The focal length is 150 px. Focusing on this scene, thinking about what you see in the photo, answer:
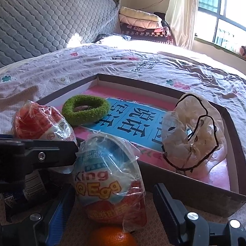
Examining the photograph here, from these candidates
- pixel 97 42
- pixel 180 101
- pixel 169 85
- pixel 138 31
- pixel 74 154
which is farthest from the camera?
pixel 138 31

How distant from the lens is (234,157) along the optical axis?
6.57 inches

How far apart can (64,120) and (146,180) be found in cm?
9.1

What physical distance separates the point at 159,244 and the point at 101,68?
45.6 centimetres

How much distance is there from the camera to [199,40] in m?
2.19

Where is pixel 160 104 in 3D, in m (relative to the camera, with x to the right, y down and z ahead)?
(0.075, -0.039, 0.303)

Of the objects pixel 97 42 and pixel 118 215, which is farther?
pixel 97 42

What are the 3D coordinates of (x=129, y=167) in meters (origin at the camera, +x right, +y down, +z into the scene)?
(0.004, 0.029, 0.098)

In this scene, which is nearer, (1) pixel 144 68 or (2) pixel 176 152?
(2) pixel 176 152

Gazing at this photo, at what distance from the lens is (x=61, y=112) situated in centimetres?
22.1

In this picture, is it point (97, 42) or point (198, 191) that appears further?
point (97, 42)

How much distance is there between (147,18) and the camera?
1.54 m

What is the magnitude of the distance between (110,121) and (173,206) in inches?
6.67

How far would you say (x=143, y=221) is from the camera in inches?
3.92

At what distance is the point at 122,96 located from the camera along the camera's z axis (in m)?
0.32

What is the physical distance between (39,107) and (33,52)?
2.684 ft

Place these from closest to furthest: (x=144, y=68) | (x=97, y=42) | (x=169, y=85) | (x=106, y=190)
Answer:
(x=106, y=190) → (x=169, y=85) → (x=144, y=68) → (x=97, y=42)

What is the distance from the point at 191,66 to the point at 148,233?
2.266ft

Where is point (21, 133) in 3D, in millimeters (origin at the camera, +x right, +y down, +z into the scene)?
(-82, 6, 104)

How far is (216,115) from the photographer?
6.82 inches

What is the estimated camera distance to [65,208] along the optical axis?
8.4 cm

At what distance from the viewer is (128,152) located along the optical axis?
0.10m

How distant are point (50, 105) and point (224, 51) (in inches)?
115.44
